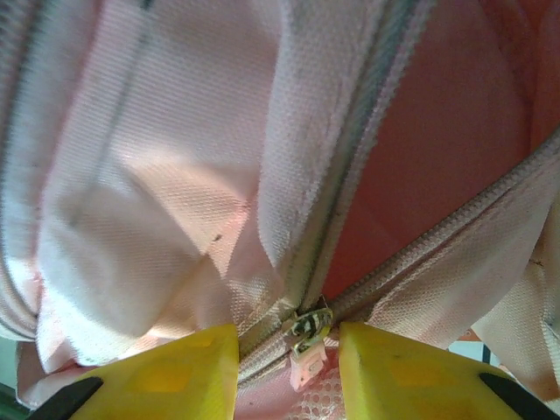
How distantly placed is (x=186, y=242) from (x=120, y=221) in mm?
20

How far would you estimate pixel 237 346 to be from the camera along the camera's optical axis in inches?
3.52

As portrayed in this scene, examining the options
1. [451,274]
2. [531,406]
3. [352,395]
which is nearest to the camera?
[531,406]

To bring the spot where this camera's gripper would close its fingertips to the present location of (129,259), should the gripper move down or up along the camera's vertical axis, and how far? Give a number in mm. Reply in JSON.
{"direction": "up", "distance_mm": 21}

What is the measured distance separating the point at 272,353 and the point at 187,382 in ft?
0.113

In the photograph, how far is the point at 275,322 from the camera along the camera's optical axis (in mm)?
92

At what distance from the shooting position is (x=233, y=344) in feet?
0.276

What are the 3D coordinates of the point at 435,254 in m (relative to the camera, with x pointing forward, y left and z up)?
(0.097, -0.044, -0.011)

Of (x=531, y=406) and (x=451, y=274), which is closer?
(x=531, y=406)

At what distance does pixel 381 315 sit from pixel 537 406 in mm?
47

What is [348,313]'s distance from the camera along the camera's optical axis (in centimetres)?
9.4

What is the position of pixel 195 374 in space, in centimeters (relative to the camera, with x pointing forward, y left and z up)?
(6.5, 1.6, -3.1)

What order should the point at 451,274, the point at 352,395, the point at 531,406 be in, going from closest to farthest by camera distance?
the point at 531,406
the point at 352,395
the point at 451,274

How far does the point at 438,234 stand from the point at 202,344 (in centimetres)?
6.6

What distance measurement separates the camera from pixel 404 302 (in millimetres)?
100

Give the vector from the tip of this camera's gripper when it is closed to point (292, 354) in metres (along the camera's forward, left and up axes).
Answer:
(0.001, -0.001, -0.004)

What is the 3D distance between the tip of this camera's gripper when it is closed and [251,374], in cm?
1.4

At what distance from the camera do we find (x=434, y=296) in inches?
4.06

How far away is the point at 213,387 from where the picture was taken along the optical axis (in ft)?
0.221

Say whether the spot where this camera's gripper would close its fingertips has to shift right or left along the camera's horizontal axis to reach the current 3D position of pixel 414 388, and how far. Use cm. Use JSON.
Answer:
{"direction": "right", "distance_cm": 2.1}

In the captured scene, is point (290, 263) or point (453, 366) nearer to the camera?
point (453, 366)

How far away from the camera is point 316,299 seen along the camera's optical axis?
92 millimetres

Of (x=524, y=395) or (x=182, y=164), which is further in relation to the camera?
(x=182, y=164)

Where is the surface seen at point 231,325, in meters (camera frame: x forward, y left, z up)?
(0.087, 0.012, -0.028)

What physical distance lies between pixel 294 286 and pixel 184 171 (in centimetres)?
4.3

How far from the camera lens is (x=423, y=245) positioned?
0.091 metres

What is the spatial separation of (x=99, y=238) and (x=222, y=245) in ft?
0.117
